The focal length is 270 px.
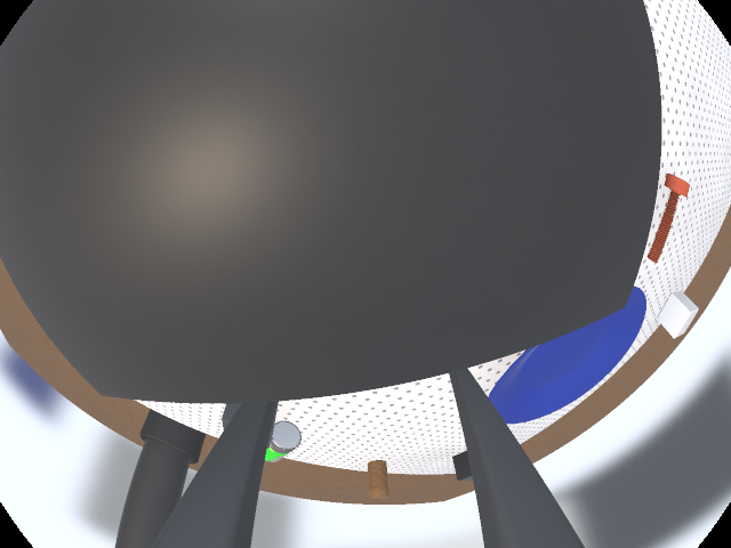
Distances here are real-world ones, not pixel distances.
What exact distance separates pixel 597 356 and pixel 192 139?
0.271m

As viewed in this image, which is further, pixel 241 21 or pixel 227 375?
pixel 227 375

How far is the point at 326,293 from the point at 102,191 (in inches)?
1.25

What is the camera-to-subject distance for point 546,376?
0.170 metres

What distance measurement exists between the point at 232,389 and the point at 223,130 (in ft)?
0.135

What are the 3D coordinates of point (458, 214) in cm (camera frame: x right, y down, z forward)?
(0.9, -0.6, 2.5)

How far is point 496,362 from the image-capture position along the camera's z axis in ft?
0.517

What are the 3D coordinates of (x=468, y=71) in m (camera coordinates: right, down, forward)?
(0.009, -0.018, 0.017)

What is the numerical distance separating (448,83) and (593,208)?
2.4 centimetres

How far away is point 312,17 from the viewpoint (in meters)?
0.014

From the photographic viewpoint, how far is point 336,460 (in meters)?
0.250

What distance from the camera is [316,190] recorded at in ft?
0.076

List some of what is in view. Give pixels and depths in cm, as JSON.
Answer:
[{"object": "plate", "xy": [567, 364], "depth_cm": 16.6}, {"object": "cylinder", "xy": [378, 480], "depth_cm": 23.1}, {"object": "bolt", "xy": [663, 226], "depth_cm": 9.3}, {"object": "battery", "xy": [282, 441], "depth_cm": 17.3}, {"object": "block", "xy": [664, 314], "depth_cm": 14.9}, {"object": "box", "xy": [320, 185], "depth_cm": 2.3}]

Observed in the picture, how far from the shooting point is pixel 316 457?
0.243 metres

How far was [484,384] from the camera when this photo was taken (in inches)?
6.76

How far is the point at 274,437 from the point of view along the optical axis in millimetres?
172
